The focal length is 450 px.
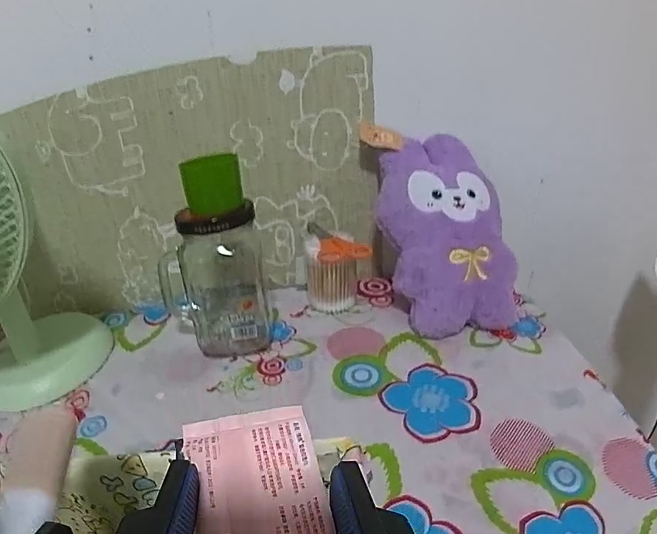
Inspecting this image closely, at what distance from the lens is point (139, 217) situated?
50.1cm

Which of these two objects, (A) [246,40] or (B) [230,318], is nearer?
(B) [230,318]

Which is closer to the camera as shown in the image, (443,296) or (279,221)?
(443,296)

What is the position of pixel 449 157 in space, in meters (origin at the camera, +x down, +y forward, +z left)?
(-0.125, 0.486, -0.135)

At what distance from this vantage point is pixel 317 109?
49.0 centimetres

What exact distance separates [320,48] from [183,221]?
9.89 inches

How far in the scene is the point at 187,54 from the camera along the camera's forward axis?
44.1cm

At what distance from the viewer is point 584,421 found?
0.321m

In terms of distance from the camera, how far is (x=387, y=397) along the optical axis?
36.3 centimetres

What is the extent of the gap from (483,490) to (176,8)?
0.528 meters

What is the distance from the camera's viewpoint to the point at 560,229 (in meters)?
0.594

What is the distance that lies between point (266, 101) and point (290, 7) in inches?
4.50

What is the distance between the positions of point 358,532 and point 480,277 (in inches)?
14.90

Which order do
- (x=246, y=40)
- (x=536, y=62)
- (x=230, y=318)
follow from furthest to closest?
1. (x=536, y=62)
2. (x=246, y=40)
3. (x=230, y=318)

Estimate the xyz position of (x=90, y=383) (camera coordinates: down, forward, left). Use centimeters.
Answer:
(11.0, 39.6, 23.6)

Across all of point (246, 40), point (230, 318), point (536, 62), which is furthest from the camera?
point (536, 62)

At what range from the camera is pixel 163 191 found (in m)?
0.497

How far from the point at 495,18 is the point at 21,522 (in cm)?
61.5

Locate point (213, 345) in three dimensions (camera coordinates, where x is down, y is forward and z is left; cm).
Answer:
(7.3, 41.4, 10.8)

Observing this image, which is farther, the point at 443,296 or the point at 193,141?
the point at 193,141

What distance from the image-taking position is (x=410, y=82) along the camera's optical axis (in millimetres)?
492

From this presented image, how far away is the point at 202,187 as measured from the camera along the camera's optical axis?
373mm

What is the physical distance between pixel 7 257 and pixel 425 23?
0.486 meters
